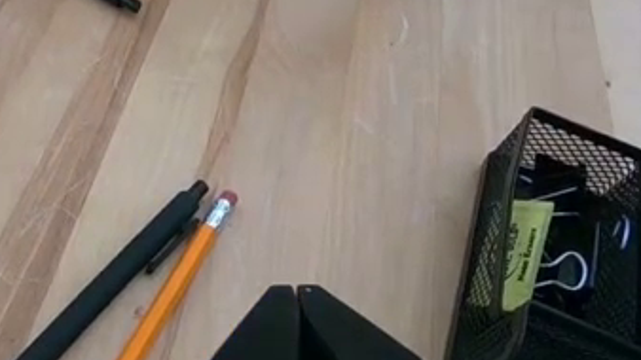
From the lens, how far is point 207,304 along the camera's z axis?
0.706 ft

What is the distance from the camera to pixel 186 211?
22.6 centimetres

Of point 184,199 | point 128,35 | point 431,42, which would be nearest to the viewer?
point 184,199

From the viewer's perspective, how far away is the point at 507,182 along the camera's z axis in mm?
254

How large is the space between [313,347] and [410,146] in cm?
21.4

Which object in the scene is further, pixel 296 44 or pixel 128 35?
pixel 296 44

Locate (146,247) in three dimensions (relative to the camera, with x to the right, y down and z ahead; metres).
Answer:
(-0.063, 0.024, 0.214)

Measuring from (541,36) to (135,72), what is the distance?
0.230 m

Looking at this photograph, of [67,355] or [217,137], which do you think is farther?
[217,137]

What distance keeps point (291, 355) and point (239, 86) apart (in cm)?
21.5

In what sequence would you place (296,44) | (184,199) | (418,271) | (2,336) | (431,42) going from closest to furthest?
(2,336) < (184,199) < (418,271) < (296,44) < (431,42)

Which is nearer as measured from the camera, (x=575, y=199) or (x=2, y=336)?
(x=2, y=336)

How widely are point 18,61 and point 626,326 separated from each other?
25.7cm

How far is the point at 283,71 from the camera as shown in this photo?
0.955ft

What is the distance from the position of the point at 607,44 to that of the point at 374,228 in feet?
0.694

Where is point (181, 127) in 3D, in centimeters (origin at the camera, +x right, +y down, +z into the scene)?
(-6.0, -2.2, 25.5)

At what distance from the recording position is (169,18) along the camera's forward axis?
0.945 feet

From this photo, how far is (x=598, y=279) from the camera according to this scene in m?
0.240

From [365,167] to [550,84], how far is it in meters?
0.131

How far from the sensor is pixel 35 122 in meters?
0.234

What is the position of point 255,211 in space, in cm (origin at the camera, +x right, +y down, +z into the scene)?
(-2.7, 1.3, 24.3)

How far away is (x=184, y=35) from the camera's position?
11.24 inches

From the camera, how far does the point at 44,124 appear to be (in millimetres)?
235
